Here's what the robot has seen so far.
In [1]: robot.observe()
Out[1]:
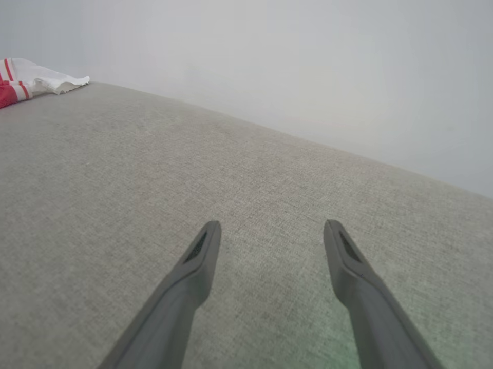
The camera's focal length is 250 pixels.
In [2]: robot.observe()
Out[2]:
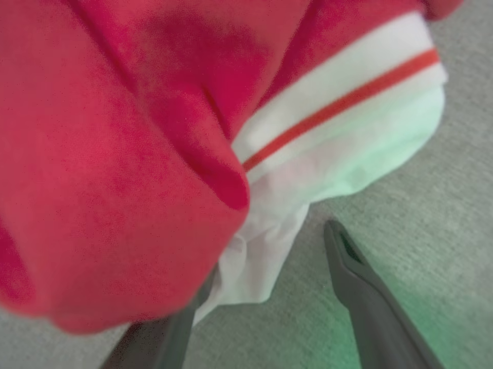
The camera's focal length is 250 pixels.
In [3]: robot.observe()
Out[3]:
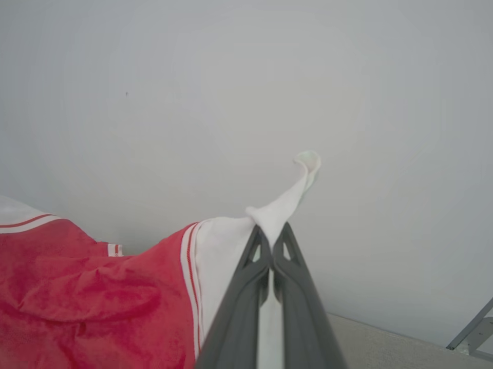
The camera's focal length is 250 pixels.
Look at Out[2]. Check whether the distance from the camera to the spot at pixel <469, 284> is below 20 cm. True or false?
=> true
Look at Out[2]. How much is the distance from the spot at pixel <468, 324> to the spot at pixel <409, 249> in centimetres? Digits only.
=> 3.3
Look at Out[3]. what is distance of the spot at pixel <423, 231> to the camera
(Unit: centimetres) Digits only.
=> 43.5
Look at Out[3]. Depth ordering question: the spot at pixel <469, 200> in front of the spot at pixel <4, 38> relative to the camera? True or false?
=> true
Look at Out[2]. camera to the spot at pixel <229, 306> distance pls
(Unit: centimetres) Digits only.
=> 9.3
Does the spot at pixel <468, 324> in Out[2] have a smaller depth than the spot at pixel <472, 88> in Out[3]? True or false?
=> true
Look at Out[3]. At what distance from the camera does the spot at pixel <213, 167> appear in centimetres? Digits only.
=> 53.3
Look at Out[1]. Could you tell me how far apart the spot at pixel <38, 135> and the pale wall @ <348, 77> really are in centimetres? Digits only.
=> 38.2
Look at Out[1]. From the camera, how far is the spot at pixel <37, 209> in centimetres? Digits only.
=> 18.2
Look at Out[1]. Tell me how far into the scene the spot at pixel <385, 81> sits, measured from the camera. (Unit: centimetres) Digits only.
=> 32.7
